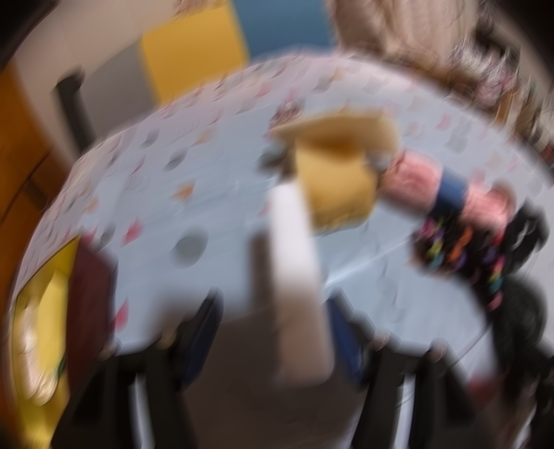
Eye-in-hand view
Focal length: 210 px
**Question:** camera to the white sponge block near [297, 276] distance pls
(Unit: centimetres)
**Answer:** 9.7 cm.

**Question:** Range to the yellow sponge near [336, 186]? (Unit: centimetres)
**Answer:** 13.5 cm.

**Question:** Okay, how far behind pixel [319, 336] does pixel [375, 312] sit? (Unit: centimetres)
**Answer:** 3.4 cm.

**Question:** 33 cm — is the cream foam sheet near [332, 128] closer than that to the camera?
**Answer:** Yes.

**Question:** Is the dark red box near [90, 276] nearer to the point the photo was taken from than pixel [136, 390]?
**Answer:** No.

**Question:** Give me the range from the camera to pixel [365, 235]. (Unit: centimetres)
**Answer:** 15.3 cm.

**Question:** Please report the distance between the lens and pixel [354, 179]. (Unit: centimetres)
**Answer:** 13.6 cm.

